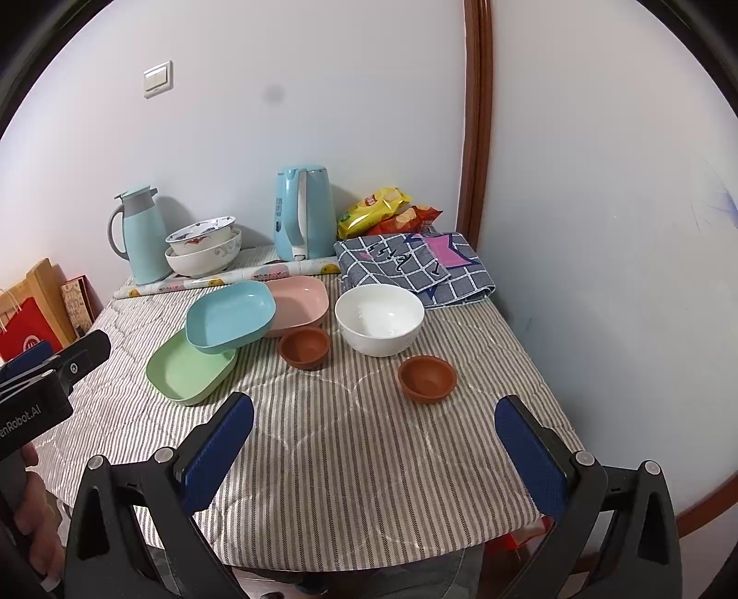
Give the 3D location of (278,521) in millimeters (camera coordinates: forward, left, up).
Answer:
(212, 94, -204)

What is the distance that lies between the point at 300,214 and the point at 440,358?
380mm

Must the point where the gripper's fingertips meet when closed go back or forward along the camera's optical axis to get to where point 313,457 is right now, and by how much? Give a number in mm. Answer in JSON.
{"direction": "forward", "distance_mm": 145}

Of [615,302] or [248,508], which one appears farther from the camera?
[615,302]

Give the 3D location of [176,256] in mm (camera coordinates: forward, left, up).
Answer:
(480, 412, 119)

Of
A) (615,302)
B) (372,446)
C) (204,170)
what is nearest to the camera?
(372,446)

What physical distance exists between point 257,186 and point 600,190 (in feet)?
2.377

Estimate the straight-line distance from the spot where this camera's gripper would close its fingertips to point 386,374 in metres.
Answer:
0.246

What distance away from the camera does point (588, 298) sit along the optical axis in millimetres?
376

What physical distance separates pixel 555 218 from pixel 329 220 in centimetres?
46.0

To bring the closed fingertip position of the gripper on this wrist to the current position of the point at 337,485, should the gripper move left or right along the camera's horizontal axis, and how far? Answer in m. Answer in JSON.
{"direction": "left", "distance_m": 0.039}

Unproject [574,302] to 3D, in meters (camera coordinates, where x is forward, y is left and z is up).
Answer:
(0.415, -0.354, 0.021)

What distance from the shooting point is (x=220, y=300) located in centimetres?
42.3

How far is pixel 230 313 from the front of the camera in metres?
0.413

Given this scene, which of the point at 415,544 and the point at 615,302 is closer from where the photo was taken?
the point at 415,544

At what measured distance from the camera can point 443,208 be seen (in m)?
0.742

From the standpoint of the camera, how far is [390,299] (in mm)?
434

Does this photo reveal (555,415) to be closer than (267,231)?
Yes

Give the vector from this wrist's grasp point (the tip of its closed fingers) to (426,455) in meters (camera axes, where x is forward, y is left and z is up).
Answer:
(0.149, -0.055, -0.116)

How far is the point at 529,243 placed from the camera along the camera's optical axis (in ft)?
1.727

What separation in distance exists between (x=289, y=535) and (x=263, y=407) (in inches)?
6.42

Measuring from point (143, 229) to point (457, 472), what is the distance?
2.533 feet

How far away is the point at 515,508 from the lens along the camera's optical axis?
0.218 metres

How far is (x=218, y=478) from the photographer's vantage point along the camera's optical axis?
0.073 metres

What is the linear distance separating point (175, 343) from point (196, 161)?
1.560 ft

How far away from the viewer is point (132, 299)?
0.504m

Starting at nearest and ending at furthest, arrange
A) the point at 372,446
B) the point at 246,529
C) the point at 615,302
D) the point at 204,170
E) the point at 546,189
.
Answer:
the point at 246,529 < the point at 372,446 < the point at 615,302 < the point at 546,189 < the point at 204,170
